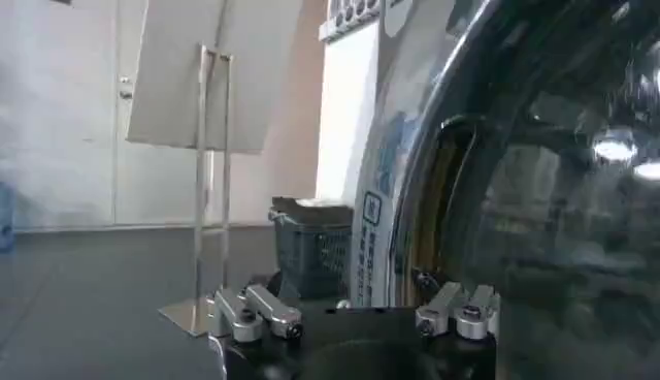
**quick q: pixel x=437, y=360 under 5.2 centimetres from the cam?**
no

